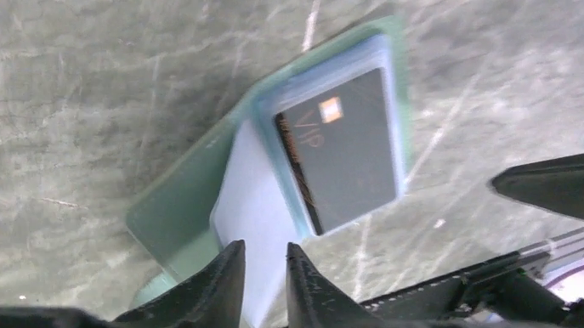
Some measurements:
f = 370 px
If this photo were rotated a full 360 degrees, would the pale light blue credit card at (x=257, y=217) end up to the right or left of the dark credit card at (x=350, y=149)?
left
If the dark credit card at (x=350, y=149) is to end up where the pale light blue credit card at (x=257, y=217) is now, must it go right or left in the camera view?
left
